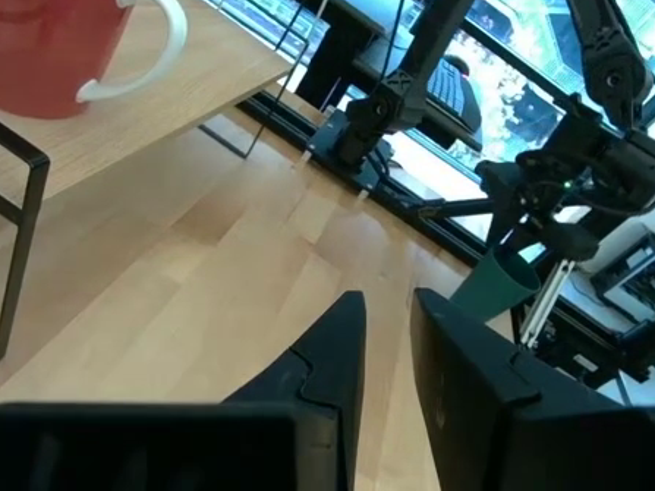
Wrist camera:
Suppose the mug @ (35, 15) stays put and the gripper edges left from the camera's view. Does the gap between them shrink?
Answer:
Yes.
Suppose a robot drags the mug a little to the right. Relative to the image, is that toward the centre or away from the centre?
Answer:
Toward the centre.
